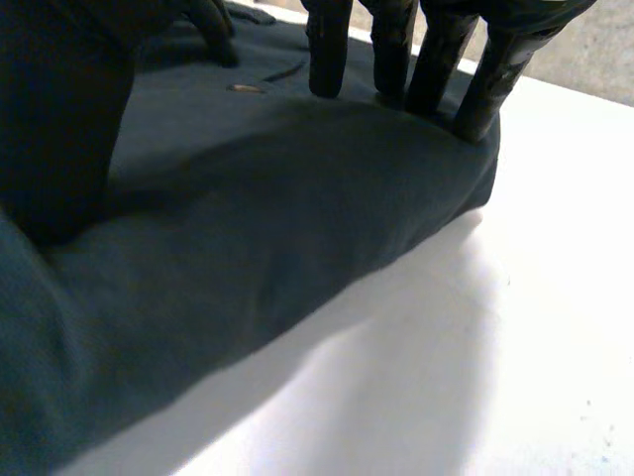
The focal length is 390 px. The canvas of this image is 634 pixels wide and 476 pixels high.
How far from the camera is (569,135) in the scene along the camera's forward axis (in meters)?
0.359

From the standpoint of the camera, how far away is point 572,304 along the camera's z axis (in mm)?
167

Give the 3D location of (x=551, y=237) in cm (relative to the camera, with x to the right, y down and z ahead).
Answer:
(12.8, 0.1, 20.8)

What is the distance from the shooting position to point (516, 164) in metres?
0.283

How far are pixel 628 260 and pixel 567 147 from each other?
0.167 m

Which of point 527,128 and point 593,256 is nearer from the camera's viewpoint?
point 593,256

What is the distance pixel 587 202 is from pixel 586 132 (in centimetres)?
17.7

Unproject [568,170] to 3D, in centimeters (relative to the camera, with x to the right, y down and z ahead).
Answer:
(19.0, -4.8, 28.8)

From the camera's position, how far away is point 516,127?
0.355m

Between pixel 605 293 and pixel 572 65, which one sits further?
pixel 572 65

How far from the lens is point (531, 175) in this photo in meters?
0.272

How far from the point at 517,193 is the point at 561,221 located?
0.102 ft

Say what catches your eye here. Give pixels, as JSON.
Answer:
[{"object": "small button", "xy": [246, 89]}, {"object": "cloth", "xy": [259, 248]}]

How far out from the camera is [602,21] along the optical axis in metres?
0.509

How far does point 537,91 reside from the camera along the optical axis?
0.505 meters

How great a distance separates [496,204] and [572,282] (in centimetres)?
6.5

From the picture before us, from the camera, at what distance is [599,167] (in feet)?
0.997

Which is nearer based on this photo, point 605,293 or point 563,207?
point 605,293
